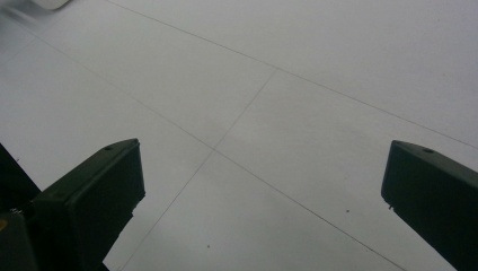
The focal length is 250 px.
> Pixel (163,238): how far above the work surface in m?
~0.000 meters
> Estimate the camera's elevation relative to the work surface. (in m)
~0.172 meters
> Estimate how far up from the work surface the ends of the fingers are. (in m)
~0.069 meters
